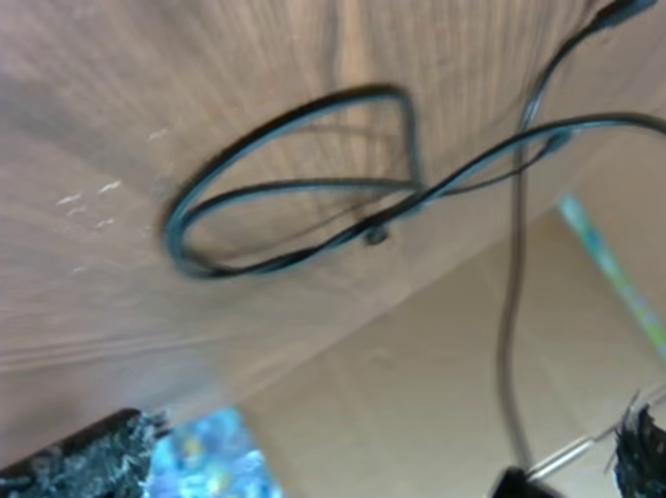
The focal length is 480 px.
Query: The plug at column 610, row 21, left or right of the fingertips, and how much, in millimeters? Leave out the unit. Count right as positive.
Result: 110
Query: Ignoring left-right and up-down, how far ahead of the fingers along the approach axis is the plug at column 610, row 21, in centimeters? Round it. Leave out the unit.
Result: 20
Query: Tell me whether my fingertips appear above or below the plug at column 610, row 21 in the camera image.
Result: below
